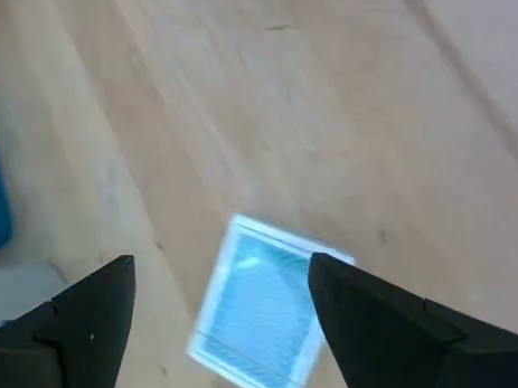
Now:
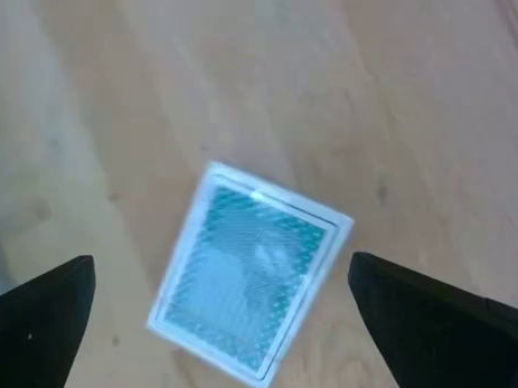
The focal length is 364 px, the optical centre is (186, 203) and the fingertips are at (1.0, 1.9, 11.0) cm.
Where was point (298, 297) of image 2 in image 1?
[311, 328]
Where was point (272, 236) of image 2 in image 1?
[288, 275]
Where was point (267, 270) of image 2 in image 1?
[285, 304]
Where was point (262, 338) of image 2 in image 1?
[284, 365]
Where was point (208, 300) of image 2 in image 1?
[238, 332]
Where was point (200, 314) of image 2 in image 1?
[232, 345]
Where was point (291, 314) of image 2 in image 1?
[307, 343]
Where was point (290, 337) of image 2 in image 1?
[308, 364]
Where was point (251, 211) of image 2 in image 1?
[268, 254]
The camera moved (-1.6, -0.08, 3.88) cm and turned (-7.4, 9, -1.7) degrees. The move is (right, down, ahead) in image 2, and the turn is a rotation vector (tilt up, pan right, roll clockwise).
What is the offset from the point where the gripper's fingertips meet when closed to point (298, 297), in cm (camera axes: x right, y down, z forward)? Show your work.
Same point in image 1: (311, 328)
Lens distortion: small
With the camera's turn undone = (311, 328) rotated by (7.4, -9, 1.7) degrees = (244, 276)
Shift in x = 244 - 298 = -54 px
Pixels from centre = 244 - 186 = 58 px
Depth = (focal length * move right - pixels from centre * move ahead) / shift = (364 * (-1.6) - 58 * 3.88) / (-54) = (-582.4 - 225.04) / (-54) = -807.44 / (-54) = 15.0 cm
Right of the camera = (x - centre x) * depth / focal length = (298 - 186) * 15.0 / 364 = 4.6 cm
Down from the camera = (y - centre y) * depth / focal length = (297 - 203) * 15.0 / 364 = 3.9 cm
From the fingertips = (right, down, depth) - fingertips = (4.6, 3.9, 15.0) - (1.0, 1.9, 11.0) = (3.6, 2.0, 4.0) cm
Would closing now pinch that exact spot? no
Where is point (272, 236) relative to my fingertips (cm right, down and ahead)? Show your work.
Same point in image 1: (288, 275)
Lens distortion: small
With the camera's turn undone = (288, 275) rotated by (7.4, -9, 1.7) degrees = (226, 228)
Shift in x = 226 - 272 = -46 px
Pixels from centre = 226 - 186 = 40 px
Depth = (focal length * move right - pixels from centre * move ahead) / shift = (364 * (-1.6) - 40 * 3.88) / (-46) = (-582.4 - 155.2) / (-46) = -737.6 / (-46) = 16.0 cm
Right of the camera = (x - centre x) * depth / focal length = (272 - 186) * 16.0 / 364 = 3.8 cm
Down from the camera = (y - centre y) * depth / focal length = (236 - 203) * 16.0 / 364 = 1.5 cm
From the fingertips = (right, down, depth) - fingertips = (3.8, 1.5, 16.0) - (1.0, 1.9, 11.0) = (2.8, -0.4, 5.0) cm
Would closing now pinch that exact spot? no
